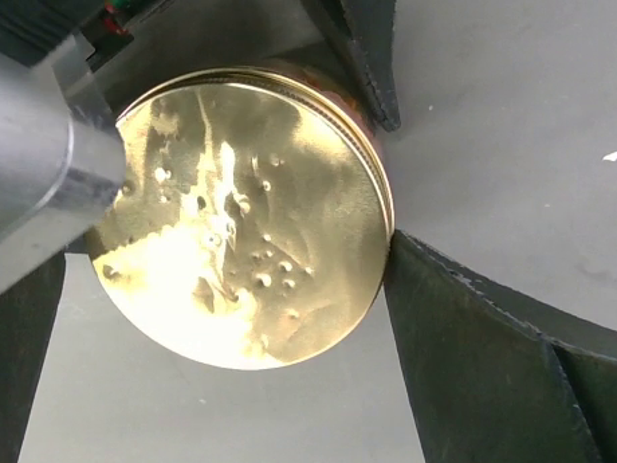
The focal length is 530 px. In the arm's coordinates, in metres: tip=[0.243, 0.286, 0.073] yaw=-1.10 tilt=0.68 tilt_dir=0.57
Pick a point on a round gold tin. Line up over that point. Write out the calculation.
Round gold tin: at (240, 243)
Spot straight below the gripper: (220, 244)
Error right in the picture: about 0.007 m
Error up in the picture: about 0.004 m
Picture right, in the arm's axes = (cos(yaw), sin(yaw)) = (cos(-1.10), sin(-1.10)) = (0.454, -0.891)
Picture up, in the arm's axes = (-sin(yaw), cos(yaw)) = (0.891, 0.454)
Move = error right * picture right + error up * picture up = 0.007 * (0.454, -0.891) + 0.004 * (0.891, 0.454) = (0.007, -0.004) m
New position = tip + move = (0.243, 0.286) + (0.007, -0.004) = (0.250, 0.282) m
Length of the move = sqrt(0.007^2 + (-0.004)^2) = 0.008 m
Lined up to begin with (within 0.02 m)? 0.008 < 0.02, so yes
